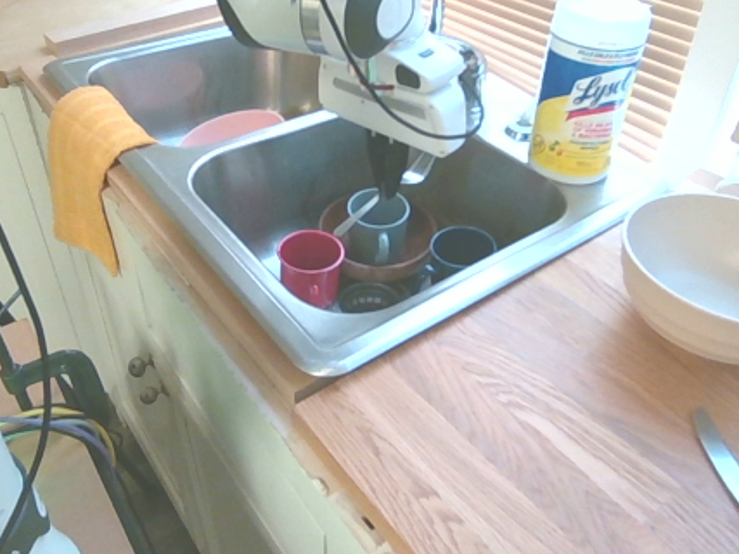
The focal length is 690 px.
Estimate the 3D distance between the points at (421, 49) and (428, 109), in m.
0.065
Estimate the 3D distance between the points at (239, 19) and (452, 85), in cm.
23.3
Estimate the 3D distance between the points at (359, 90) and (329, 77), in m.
0.047
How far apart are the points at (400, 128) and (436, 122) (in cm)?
6.3
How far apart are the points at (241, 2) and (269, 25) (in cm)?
3.3
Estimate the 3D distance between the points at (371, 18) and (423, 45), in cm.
13.5
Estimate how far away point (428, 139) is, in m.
0.749
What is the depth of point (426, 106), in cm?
71.6
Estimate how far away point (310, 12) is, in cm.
61.7
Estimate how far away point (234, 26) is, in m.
0.671
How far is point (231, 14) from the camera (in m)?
0.661
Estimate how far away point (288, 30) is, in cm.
64.0
